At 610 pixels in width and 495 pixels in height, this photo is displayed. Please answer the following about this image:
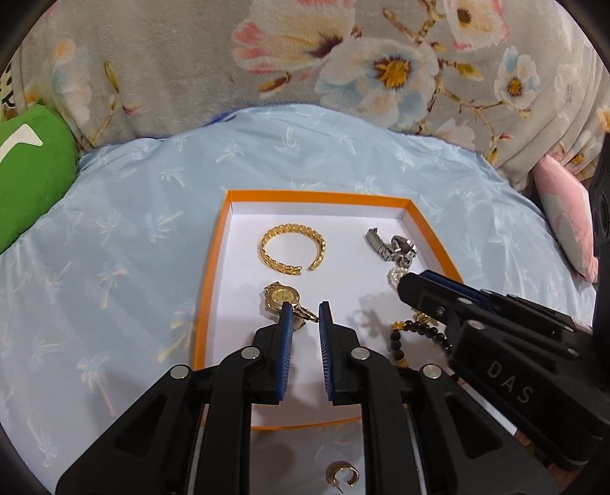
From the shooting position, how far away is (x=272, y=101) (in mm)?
336

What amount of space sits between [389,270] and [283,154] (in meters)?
0.20

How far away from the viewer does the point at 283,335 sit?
0.09 m

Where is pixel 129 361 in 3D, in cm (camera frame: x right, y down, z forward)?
(-12.6, 8.2, 11.8)

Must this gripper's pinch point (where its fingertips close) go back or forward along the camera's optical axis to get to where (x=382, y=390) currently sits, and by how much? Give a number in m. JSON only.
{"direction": "back", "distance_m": 0.074}

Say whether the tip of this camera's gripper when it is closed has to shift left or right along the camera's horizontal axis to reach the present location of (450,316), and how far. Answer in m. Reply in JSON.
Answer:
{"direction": "right", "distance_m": 0.068}

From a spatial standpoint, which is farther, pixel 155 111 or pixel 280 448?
pixel 155 111

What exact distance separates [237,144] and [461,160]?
1.488 ft

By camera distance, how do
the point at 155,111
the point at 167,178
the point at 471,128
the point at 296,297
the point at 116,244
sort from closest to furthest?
the point at 296,297 → the point at 116,244 → the point at 167,178 → the point at 155,111 → the point at 471,128

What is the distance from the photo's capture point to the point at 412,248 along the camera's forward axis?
0.698ft

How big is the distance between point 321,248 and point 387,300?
7.6cm

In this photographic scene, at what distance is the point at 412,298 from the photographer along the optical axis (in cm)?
12.4

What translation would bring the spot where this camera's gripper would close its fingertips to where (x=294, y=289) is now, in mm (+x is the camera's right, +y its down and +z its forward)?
(-8, -4, 38)

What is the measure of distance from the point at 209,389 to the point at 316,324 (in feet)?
0.36

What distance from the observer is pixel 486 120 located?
343 mm

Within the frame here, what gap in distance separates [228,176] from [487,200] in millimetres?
421

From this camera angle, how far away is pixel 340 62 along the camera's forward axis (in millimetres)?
280

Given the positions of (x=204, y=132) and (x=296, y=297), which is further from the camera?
(x=204, y=132)

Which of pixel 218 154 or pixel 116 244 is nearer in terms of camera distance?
pixel 116 244

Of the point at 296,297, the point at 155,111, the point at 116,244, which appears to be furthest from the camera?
the point at 155,111

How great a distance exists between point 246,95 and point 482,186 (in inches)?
17.68

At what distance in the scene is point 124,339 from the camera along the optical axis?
0.423 ft

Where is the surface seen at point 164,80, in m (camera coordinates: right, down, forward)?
(-0.226, -0.267, 0.253)

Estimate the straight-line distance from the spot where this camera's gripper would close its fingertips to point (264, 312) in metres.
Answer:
0.05

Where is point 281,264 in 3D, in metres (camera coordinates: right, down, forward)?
(-0.020, 0.014, 0.197)

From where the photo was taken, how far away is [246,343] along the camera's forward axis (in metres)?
0.15

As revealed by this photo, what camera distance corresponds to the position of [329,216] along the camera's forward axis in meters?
0.25
